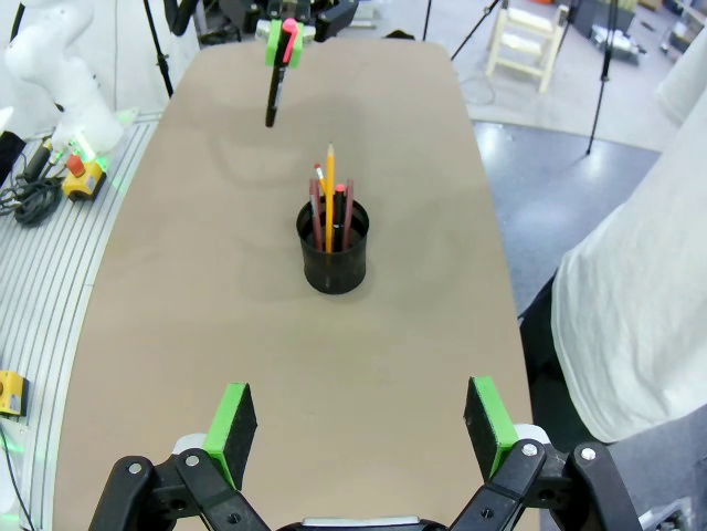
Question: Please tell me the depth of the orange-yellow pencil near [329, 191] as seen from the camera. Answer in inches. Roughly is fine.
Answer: 18 in

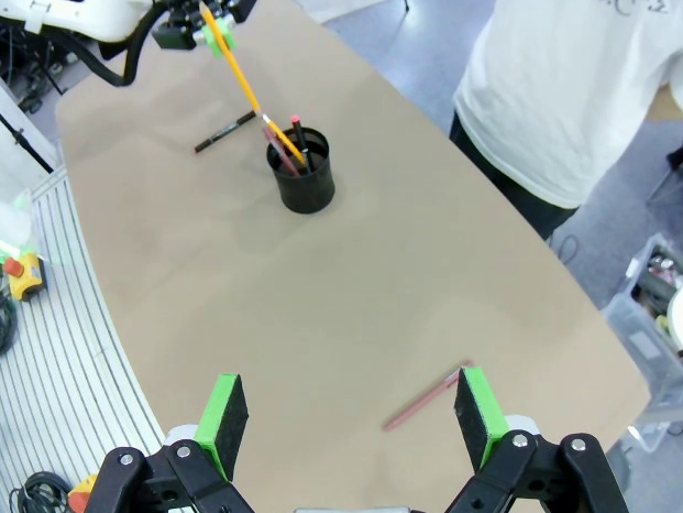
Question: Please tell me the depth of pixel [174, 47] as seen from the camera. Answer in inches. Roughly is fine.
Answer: 15 in

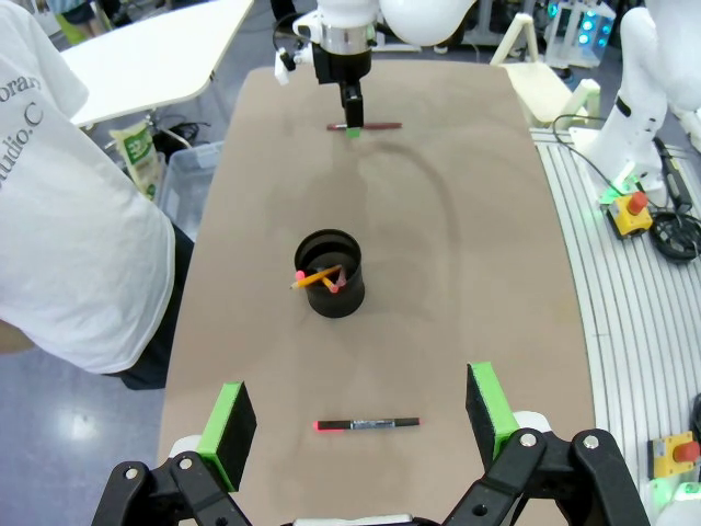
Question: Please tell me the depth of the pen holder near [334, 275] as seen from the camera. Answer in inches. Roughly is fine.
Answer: 19 in

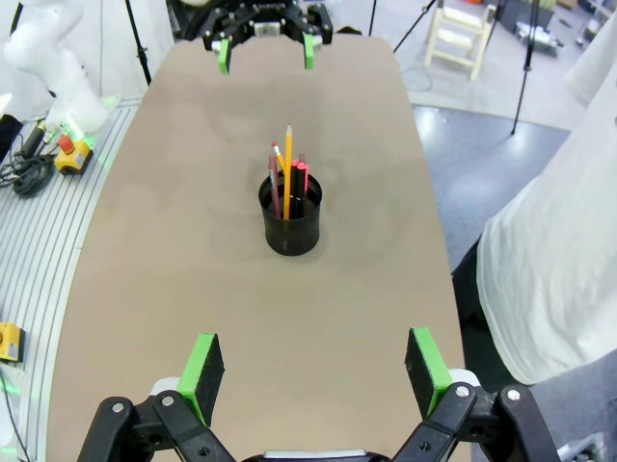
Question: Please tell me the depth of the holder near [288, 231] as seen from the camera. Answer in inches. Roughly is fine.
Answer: 18 in

